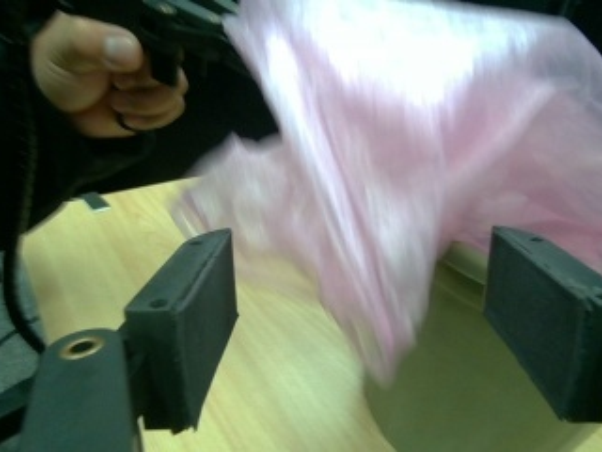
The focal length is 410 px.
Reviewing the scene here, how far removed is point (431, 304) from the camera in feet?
0.712

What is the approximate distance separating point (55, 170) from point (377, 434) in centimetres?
30.5

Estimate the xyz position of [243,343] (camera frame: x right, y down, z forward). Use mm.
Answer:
(-52, 107, 378)

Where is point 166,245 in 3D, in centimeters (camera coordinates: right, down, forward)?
(-15.7, 2.3, 49.3)

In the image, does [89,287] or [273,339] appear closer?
[273,339]

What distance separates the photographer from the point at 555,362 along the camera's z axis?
70 mm

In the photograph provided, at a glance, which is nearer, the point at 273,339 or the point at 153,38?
the point at 153,38

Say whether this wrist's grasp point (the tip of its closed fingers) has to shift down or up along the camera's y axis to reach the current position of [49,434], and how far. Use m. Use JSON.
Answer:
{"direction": "down", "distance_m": 0.017}

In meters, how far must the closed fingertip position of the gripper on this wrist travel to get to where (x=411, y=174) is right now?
0.025

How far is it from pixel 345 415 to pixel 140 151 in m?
0.257

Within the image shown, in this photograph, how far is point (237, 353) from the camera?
1.211ft

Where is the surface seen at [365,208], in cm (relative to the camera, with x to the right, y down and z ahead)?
(1.8, -0.5, 11.1)

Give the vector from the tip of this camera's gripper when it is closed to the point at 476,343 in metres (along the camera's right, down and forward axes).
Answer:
(0.074, 0.054, 0.092)

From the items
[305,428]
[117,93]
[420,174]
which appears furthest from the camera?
[305,428]

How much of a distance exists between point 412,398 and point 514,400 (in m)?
0.073

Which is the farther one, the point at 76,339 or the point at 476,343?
the point at 476,343

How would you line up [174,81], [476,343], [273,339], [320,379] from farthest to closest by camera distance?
1. [273,339]
2. [320,379]
3. [174,81]
4. [476,343]

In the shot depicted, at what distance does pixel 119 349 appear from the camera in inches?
2.47

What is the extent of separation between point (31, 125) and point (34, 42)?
55 millimetres

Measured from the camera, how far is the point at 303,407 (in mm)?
327

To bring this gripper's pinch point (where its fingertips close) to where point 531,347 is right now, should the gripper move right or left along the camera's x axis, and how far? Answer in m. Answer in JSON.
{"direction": "right", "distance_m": 0.030}

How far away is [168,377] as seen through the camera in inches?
2.65

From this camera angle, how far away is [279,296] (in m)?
0.433

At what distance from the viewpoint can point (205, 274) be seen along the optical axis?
0.260 ft

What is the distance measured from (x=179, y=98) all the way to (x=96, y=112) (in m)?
0.054

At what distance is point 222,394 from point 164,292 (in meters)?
0.291

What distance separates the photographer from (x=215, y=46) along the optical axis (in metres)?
0.209
